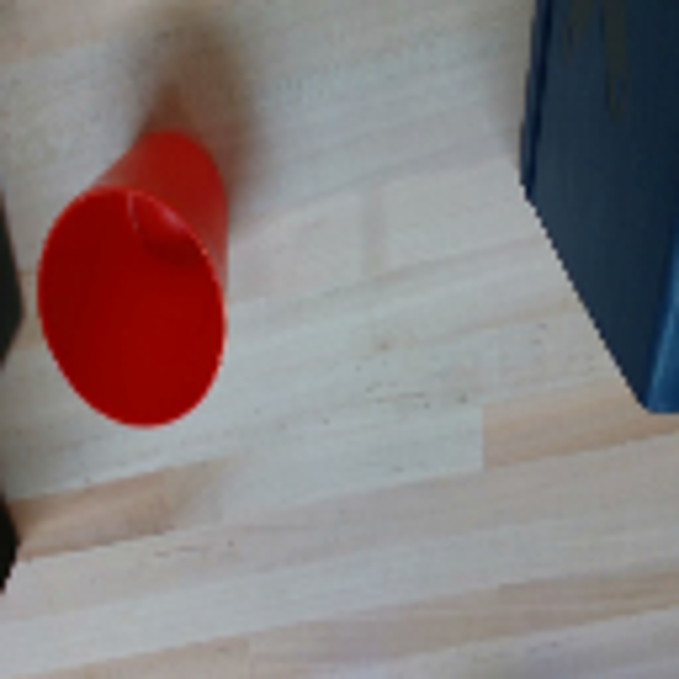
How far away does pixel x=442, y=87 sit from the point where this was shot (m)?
0.320 m

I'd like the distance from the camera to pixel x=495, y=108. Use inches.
12.8 in

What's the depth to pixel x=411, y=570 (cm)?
43.5 cm

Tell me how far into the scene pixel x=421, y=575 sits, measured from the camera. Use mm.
436 mm

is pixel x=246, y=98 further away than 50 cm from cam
No

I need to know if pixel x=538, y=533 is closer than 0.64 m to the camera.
Yes

